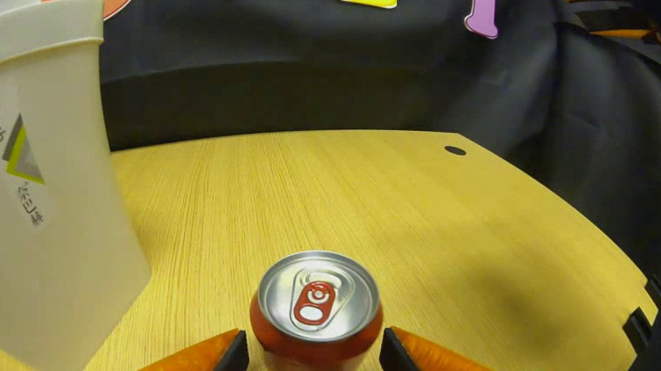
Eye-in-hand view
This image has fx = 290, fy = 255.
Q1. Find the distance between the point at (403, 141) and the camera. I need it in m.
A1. About 0.577 metres

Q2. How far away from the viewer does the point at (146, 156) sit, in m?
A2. About 0.458 metres

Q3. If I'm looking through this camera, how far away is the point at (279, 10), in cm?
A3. About 41.4 centimetres

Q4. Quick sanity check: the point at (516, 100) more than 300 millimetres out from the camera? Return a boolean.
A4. True

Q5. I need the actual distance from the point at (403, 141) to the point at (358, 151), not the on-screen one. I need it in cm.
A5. About 13.1 centimetres

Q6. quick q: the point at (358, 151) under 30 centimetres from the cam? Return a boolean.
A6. False

